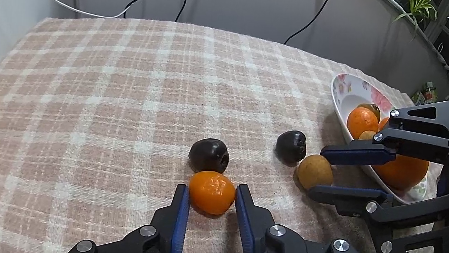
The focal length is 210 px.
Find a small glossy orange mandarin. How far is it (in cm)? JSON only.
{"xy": [212, 190], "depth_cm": 11.4}
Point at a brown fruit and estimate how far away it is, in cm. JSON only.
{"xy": [313, 170], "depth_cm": 13.6}
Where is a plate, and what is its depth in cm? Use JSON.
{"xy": [351, 91], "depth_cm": 22.0}
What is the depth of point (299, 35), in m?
0.43
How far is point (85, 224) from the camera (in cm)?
9.7
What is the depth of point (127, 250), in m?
0.07
